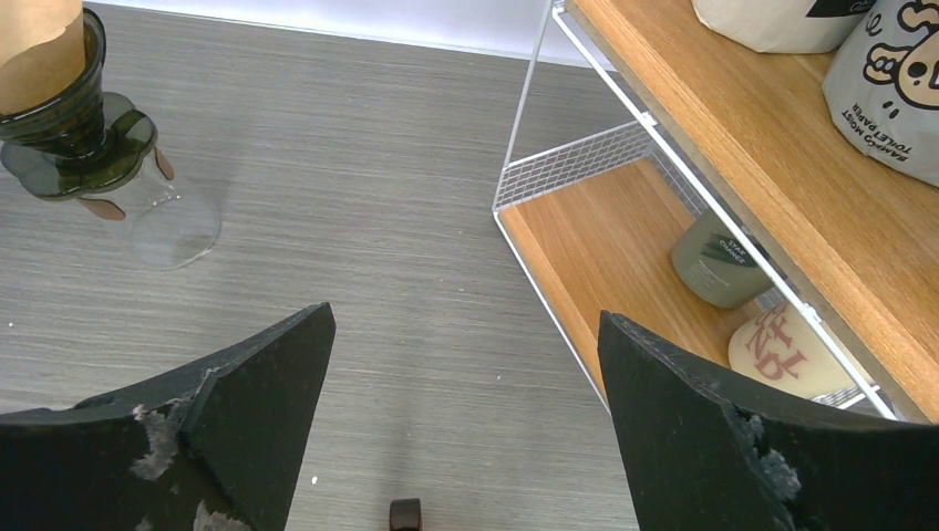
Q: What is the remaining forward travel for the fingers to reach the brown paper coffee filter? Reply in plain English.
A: Around 7.1 inches forward.
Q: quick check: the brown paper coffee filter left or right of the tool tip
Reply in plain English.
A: Left, as far as I can tell.
